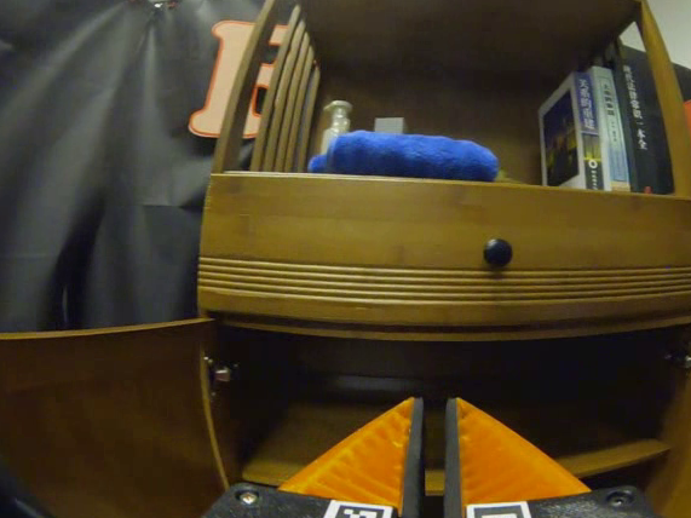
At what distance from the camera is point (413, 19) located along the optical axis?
1.730ft

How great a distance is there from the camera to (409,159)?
35.6 centimetres

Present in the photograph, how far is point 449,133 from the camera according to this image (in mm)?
672

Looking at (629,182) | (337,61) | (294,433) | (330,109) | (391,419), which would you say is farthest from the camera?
(337,61)

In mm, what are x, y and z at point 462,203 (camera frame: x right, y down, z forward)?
(100, -54, 318)

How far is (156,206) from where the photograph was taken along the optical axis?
2.269 ft

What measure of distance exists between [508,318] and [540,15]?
1.766 feet

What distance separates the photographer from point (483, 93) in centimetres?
65.8

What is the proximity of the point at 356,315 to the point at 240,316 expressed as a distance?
0.362ft

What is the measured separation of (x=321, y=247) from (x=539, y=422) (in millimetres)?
465

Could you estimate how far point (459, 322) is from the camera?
31.4cm

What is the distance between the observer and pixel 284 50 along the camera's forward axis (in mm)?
508

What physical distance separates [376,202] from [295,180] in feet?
0.255

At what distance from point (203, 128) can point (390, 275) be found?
609 millimetres

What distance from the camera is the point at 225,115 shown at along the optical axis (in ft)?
1.271

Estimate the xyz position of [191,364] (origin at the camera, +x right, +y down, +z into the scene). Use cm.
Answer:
(-13.7, 10.4, 30.7)

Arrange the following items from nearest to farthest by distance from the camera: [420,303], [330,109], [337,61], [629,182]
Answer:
[420,303] < [629,182] < [330,109] < [337,61]

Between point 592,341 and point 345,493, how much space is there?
2.104 ft

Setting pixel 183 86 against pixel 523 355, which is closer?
pixel 523 355

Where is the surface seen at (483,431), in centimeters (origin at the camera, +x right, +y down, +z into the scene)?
(4.1, 6.6, 11.0)

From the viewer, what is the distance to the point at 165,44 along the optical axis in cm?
72.2

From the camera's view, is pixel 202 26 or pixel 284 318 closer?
pixel 284 318

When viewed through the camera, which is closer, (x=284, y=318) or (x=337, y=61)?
(x=284, y=318)
